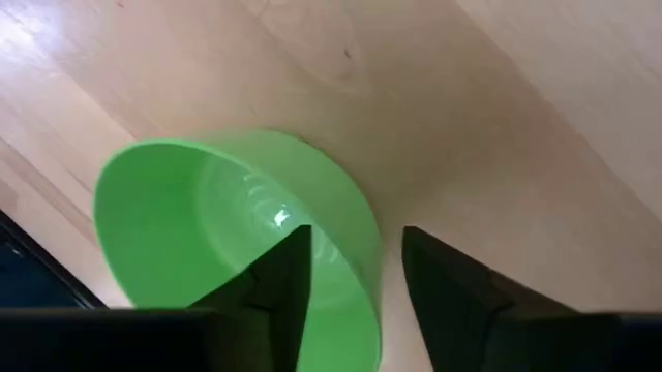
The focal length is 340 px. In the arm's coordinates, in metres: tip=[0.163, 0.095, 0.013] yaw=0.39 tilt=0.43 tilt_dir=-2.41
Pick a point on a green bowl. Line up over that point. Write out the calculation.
Green bowl: at (201, 200)
Where the gripper would land: (361, 241)
Gap right in the picture ~ -0.082 m
Gap up in the picture ~ -0.014 m (measured in the arm's xy plane; from this camera angle, the point appears above the landing spot)
Picture right, in the arm's axes = (cos(yaw), sin(yaw)) = (cos(0.39), sin(0.39)) = (0.925, 0.380)
Picture up, in the arm's axes = (-sin(yaw), cos(yaw)) = (-0.380, 0.925)
Move = gap right * picture right + gap up * picture up = -0.082 * (0.925, 0.380) + (-0.014) * (-0.380, 0.925) = (-0.071, -0.044) m
New position = tip + move = (0.163, 0.095) + (-0.071, -0.044) = (0.092, 0.051) m
Length of the move = sqrt((-0.071)**2 + (-0.044)**2) = 0.084 m
Already lined up (within 0.02 m)? 0.084 >= 0.02, so no
